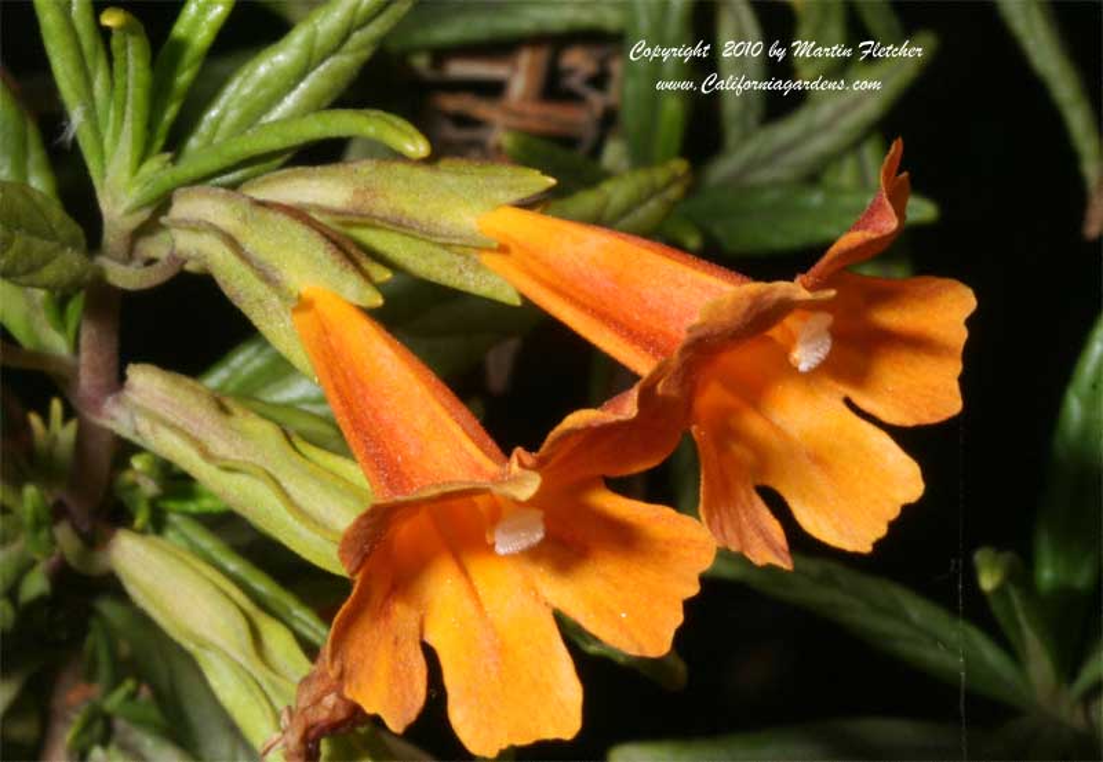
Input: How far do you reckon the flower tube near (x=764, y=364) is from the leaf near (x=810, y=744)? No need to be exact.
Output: approx. 6 centimetres
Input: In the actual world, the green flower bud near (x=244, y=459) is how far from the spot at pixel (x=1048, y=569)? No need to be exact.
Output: approx. 10 centimetres
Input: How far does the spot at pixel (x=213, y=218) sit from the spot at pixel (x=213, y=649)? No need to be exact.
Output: approx. 4 centimetres
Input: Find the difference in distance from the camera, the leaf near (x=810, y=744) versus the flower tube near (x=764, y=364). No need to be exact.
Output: approx. 4 centimetres
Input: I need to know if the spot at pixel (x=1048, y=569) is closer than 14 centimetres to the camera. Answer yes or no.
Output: no
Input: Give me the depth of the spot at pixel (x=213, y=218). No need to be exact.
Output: approx. 18 centimetres
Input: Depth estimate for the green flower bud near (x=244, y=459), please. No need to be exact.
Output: approx. 18 centimetres
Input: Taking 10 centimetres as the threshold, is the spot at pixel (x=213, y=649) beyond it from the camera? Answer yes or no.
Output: yes
